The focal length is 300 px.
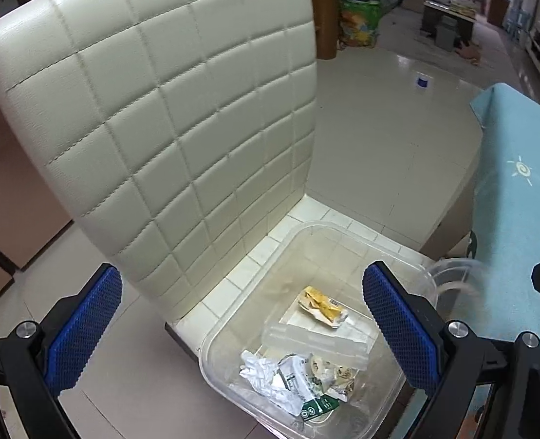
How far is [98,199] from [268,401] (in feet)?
1.156

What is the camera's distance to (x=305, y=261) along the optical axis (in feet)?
1.626

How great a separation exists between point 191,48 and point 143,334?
3.060ft

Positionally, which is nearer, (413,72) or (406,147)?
(406,147)

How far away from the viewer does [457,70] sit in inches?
79.49

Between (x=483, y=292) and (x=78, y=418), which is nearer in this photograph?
(x=483, y=292)

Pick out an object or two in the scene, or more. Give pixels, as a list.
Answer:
- clear bin [306,366]

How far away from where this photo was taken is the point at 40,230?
1008mm

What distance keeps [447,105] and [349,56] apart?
0.857 meters

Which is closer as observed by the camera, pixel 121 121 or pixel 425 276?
pixel 121 121

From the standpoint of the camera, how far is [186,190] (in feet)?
1.097

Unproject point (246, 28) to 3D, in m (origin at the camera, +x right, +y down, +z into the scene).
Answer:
(-0.022, -0.211, 0.285)

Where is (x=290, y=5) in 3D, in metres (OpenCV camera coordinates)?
(0.033, -0.265, 0.306)

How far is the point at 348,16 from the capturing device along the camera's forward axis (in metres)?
1.960

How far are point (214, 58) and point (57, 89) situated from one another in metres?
0.167

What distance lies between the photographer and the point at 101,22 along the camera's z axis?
0.170m

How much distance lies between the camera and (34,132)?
0.538 feet

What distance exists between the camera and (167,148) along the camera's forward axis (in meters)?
0.282
